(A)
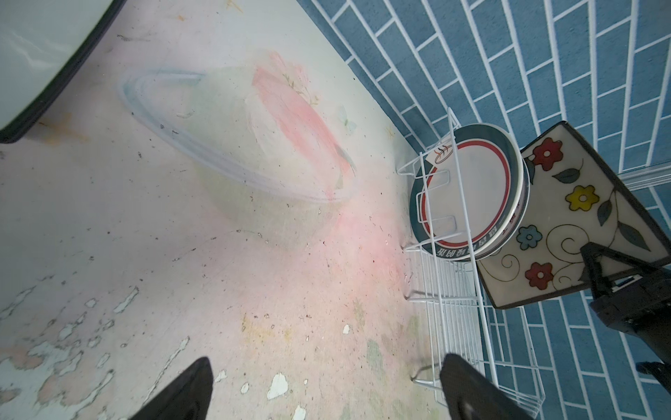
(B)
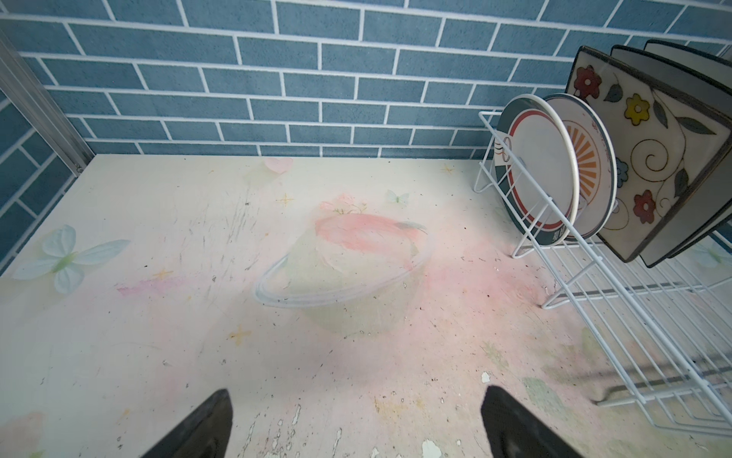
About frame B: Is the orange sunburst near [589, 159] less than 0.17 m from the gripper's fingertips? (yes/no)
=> no
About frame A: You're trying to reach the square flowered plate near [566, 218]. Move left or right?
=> right
